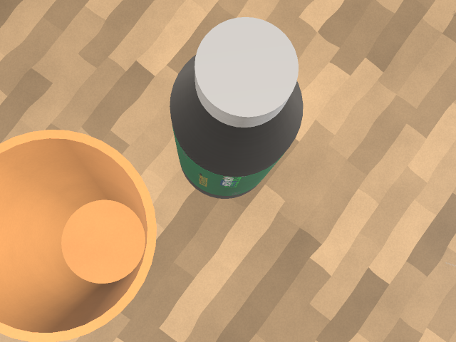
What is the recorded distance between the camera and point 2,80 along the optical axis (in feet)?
0.966

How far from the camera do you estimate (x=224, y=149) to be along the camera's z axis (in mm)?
186

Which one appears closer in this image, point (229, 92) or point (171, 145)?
point (229, 92)

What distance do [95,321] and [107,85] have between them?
0.508 ft

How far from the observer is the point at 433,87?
0.307 m

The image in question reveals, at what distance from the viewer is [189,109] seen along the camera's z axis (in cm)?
18.3

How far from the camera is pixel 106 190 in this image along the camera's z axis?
0.853 feet

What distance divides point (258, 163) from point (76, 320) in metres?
0.083

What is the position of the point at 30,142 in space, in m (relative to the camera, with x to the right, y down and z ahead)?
(-0.066, -0.010, 0.185)

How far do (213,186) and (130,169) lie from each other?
68mm

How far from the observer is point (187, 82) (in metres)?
0.186

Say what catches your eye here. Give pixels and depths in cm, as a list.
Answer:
- cup (69, 235): 28.0 cm

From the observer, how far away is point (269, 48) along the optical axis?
0.525ft

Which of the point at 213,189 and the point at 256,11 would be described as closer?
the point at 213,189

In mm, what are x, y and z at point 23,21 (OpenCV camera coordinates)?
(-111, -81, 300)

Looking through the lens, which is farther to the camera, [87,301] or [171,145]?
[171,145]

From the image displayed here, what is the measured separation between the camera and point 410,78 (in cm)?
30.7

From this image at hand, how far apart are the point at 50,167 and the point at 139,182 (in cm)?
5.0
